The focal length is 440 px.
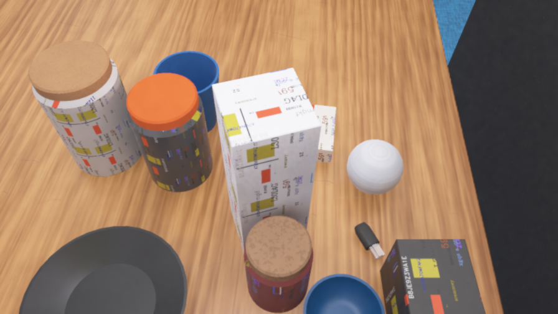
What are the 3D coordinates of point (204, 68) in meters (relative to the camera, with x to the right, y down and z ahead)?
(-0.098, -0.116, 0.574)

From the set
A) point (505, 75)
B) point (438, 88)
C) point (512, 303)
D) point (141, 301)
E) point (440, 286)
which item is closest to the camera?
point (440, 286)

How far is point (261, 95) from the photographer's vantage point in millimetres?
352

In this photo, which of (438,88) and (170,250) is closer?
(170,250)

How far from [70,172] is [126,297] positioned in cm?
19.3

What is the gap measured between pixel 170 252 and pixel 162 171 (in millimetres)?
93

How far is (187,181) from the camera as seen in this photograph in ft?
1.708

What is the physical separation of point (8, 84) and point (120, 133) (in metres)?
0.272

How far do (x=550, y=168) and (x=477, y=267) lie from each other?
0.419m

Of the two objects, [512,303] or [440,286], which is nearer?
[440,286]

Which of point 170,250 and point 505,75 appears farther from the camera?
point 505,75

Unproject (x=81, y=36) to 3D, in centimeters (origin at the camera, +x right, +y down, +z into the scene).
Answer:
(-32.3, -19.8, 71.6)

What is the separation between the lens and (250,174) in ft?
1.171

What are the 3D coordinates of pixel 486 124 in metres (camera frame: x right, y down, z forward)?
(0.509, -0.080, 1.073)

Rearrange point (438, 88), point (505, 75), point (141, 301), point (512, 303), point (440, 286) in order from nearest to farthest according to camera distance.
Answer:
point (440, 286) → point (141, 301) → point (438, 88) → point (512, 303) → point (505, 75)

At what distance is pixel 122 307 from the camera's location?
453mm

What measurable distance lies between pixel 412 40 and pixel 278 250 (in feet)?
1.592

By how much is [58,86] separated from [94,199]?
0.513 ft

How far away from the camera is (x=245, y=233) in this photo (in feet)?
1.435

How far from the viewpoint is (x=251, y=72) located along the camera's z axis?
0.671 m

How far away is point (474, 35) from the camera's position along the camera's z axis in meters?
1.180

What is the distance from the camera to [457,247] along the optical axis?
0.415 m

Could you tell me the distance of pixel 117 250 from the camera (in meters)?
0.484
